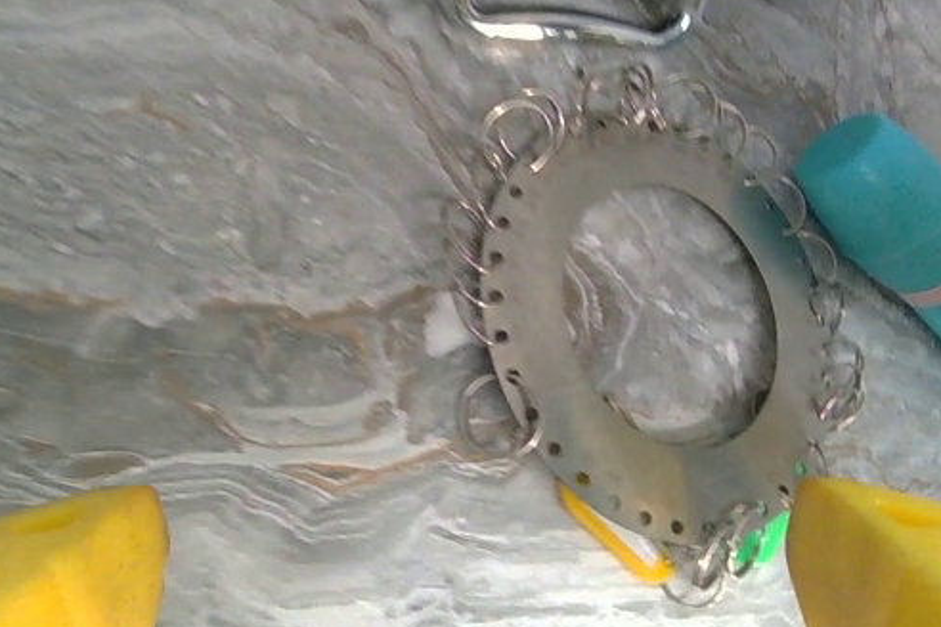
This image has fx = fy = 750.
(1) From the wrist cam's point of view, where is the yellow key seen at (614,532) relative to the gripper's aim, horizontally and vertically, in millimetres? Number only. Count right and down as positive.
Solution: [42, 98]
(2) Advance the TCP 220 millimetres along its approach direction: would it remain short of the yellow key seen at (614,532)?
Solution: No.
